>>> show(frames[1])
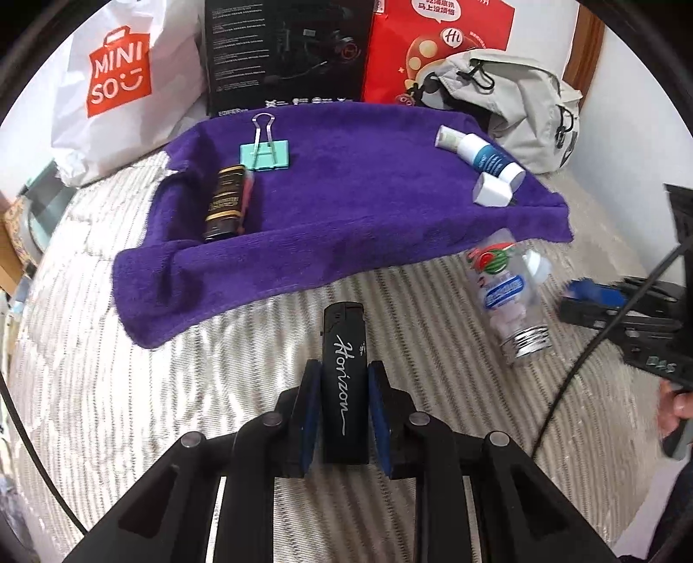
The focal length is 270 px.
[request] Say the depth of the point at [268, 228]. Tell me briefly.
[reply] Close to 169 millimeters.
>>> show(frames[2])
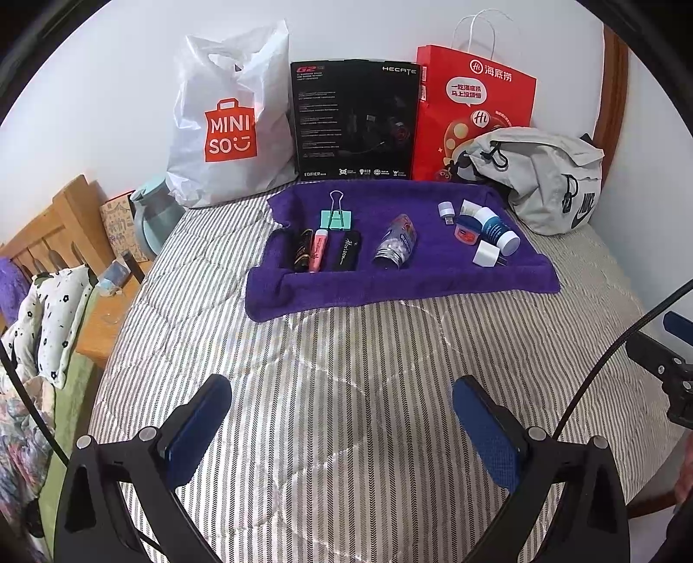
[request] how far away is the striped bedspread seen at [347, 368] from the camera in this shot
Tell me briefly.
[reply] Depth: 235 millimeters.
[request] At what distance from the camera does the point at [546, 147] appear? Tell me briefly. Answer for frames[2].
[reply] Roughly 261 millimeters from the viewpoint.
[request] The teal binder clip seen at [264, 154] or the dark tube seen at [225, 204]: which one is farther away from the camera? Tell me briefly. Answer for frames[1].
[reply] Probably the teal binder clip.
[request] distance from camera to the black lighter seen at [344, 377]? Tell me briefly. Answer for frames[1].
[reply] Maybe 113 millimeters.
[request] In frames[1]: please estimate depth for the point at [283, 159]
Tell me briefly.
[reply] 203 millimeters from the camera.
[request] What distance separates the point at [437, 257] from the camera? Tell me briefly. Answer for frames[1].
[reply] Looks like 171 millimeters.
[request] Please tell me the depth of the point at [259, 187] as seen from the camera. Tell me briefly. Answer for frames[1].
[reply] 192 millimeters from the camera.
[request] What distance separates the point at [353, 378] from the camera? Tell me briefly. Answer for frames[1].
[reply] Around 113 millimeters.
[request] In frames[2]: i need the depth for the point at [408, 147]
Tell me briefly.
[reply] Its depth is about 410 millimeters.
